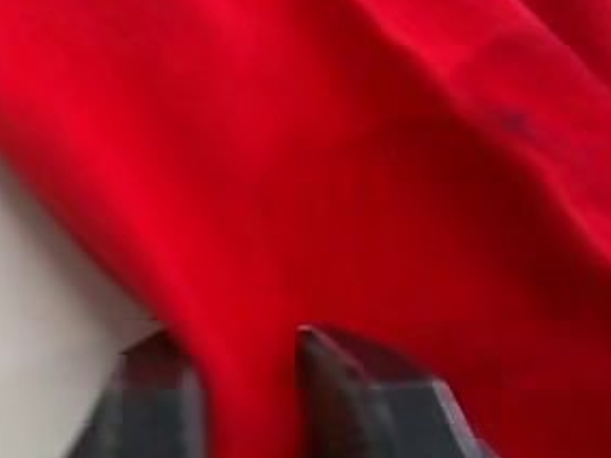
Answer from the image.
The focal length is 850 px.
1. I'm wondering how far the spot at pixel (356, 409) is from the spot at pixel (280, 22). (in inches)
~2.7 inches
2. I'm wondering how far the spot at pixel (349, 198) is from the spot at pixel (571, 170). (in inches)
~1.1 inches
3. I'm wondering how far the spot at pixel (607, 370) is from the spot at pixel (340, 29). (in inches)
~2.2 inches
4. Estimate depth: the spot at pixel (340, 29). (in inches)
~4.8 inches
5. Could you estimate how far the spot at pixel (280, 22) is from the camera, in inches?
~4.9 inches
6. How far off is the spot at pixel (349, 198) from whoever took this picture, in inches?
~4.4 inches
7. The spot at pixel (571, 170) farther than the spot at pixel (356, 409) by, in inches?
~1.6 inches
